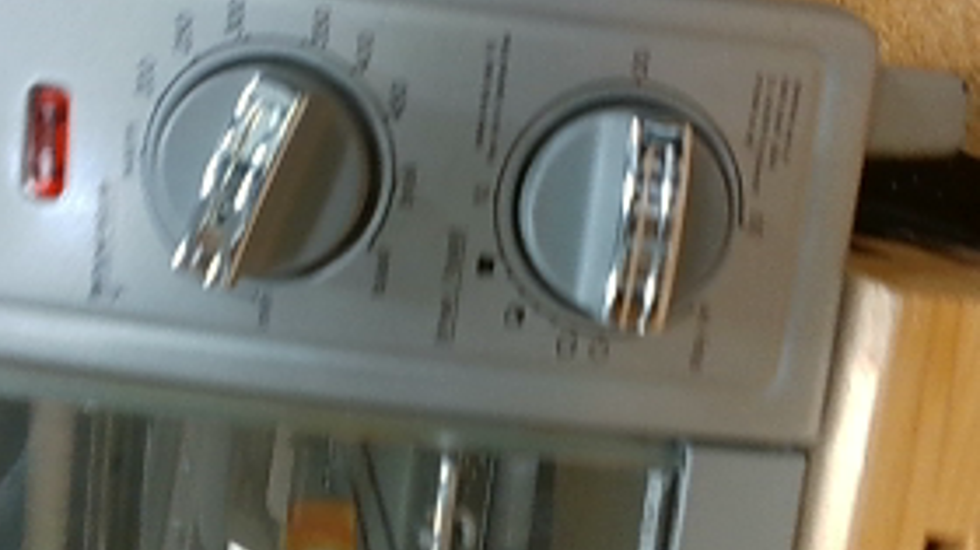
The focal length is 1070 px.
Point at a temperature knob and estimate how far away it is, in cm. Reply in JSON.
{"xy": [267, 145], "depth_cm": 16.2}
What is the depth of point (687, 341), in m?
0.19
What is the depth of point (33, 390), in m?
0.20
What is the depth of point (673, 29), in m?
0.18
